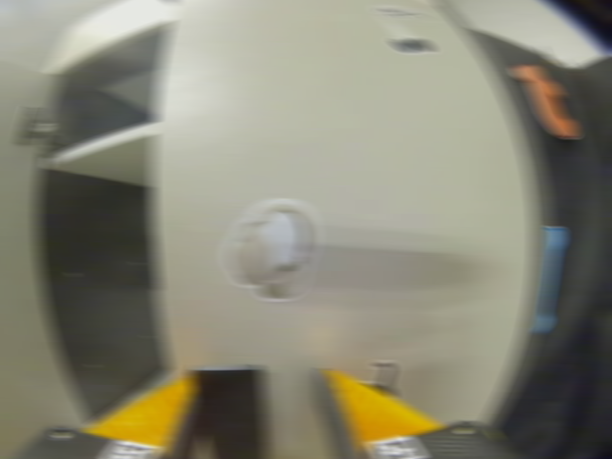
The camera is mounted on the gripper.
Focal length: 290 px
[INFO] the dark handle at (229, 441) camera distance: 10.5 centimetres
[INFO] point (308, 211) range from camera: 14.2 centimetres
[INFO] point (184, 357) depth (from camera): 13.3 centimetres
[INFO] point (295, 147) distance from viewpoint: 14.3 centimetres
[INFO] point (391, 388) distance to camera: 14.1 centimetres
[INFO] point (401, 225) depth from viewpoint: 14.5 centimetres
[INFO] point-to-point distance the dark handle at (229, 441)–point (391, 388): 9.9 centimetres
